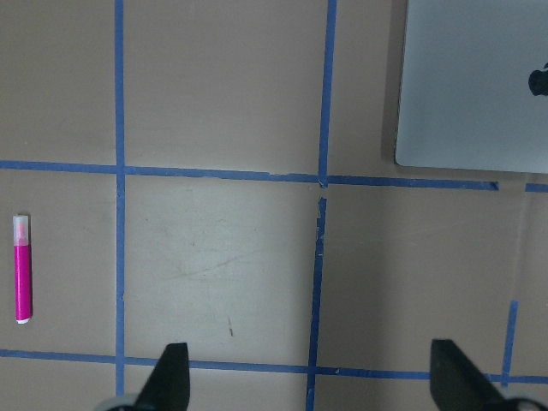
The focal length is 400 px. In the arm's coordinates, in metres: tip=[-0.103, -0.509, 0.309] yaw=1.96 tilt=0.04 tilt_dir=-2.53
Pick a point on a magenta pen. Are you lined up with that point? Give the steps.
Magenta pen: pixel (21, 247)
Where the gripper would land: (291, 234)
Error right in the image ≈ -0.323 m
Error up in the image ≈ -0.008 m
Image right, in the arm's axes = (cos(yaw), sin(yaw)) = (cos(1.96), sin(1.96)) = (-0.379, 0.925)
Image up, in the arm's axes = (-sin(yaw), cos(yaw)) = (-0.925, -0.379)
Move = error right · image right + error up · image up = -0.323 · (-0.379, 0.925) + (-0.008) · (-0.925, -0.379) = (0.130, -0.296) m
New position = tip + move = (-0.103, -0.509) + (0.130, -0.296) = (0.027, -0.805) m
Distance to move = √(0.130² + (-0.296)²) = 0.323 m
Lined up (within 0.02 m)? 0.323 ≥ 0.02, so no
